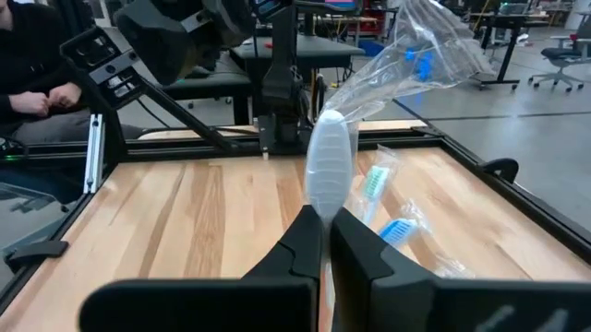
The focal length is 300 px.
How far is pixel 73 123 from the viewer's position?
95.8 cm

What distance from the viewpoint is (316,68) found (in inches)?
42.90

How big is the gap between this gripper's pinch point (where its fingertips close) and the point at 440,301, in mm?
74

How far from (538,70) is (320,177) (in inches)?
260.05

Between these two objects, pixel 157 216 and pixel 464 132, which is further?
pixel 464 132

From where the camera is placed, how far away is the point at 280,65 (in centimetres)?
58.4

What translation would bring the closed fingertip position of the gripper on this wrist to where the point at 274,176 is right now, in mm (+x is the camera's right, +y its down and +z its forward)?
(-52, 0, 481)

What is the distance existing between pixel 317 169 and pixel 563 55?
6.265 metres

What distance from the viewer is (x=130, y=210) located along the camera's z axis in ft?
1.595

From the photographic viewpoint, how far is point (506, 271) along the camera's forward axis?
1.282 ft

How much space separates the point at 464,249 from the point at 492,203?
0.152 metres

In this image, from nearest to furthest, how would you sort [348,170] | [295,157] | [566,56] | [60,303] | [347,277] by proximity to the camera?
1. [347,277]
2. [348,170]
3. [60,303]
4. [295,157]
5. [566,56]

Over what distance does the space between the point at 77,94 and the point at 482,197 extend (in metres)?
1.477

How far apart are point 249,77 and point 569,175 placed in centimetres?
270.7

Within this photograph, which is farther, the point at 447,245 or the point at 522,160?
the point at 522,160

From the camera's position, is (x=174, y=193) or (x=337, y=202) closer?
(x=337, y=202)

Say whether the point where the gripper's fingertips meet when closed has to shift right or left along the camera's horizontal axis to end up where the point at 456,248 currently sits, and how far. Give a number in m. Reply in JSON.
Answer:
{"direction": "right", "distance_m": 0.219}

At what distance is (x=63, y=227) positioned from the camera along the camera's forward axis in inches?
17.74

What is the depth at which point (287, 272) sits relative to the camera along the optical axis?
0.061 m

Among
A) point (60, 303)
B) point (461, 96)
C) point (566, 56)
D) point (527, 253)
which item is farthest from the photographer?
point (566, 56)

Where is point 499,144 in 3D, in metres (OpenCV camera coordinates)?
(1.937, -0.218, 2.838)

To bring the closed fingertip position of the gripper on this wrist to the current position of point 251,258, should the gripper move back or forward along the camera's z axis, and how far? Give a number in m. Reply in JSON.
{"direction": "forward", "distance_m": 0.295}

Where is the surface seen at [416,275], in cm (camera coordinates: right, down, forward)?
(2.4, 2.1, 5.8)

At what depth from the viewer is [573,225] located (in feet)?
1.466

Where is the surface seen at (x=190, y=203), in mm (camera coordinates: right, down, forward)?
(-178, 61, 507)

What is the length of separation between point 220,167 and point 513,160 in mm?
582

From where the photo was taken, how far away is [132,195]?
0.522 m
